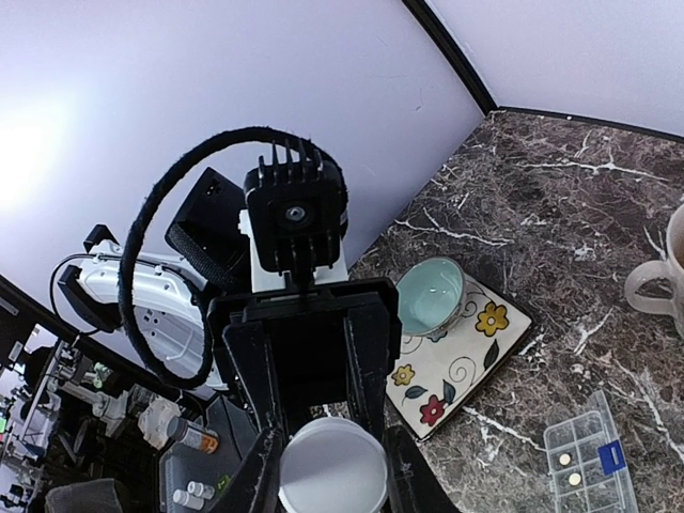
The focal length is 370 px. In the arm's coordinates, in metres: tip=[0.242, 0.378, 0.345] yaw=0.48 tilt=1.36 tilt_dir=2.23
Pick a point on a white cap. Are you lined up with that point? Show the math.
White cap: pixel (333, 465)
Spot straight below the gripper: (554, 502)
Gap right in the image ≈ 0.007 m (as if seen from straight overhead; perspective puts the point's pixel left of the landing spot)
Gap up in the image ≈ -0.010 m (as if seen from straight overhead; perspective puts the point's pixel above the landing spot)
Image right, in the arm's axes = (cos(yaw), sin(yaw)) = (cos(0.48), sin(0.48)) = (0.887, 0.462)
Image up, in the arm's axes = (-sin(yaw), cos(yaw)) = (-0.462, 0.887)
Move = gap right · image right + gap up · image up = 0.007 · (0.887, 0.462) + (-0.010) · (-0.462, 0.887) = (0.011, -0.006) m
Goal = tip + move = (0.242, 0.378) + (0.011, -0.006) = (0.253, 0.372) m
Distance to move = √(0.011² + (-0.006)²) = 0.013 m
Lined up (within 0.02 m)? 0.013 < 0.02, so yes
